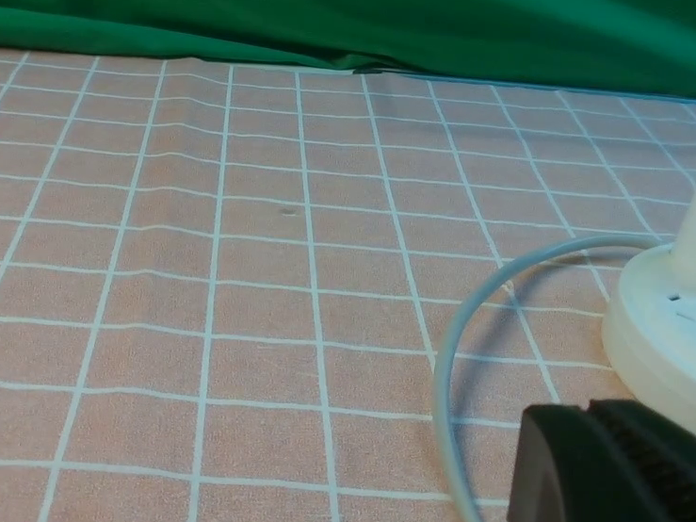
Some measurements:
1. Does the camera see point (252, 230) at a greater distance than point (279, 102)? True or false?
False.
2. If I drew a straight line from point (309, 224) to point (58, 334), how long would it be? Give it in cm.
15.3
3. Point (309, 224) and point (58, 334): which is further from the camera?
point (309, 224)
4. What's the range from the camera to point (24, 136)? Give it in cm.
49.0
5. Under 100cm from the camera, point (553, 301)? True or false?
True.
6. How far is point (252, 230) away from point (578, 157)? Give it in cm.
23.7
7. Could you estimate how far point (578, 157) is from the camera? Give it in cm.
56.4
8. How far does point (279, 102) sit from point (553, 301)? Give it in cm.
24.6
